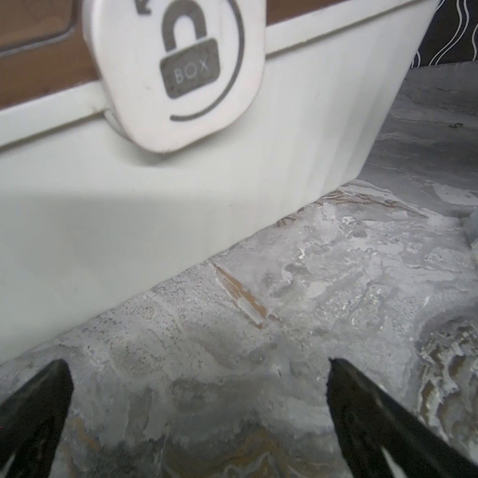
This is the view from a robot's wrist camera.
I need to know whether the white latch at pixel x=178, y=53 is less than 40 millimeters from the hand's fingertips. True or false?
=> False
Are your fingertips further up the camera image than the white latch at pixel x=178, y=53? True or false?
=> False
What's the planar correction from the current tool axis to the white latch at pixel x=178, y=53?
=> Left by 6 millimeters, up by 94 millimeters
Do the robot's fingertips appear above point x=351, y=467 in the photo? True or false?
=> True
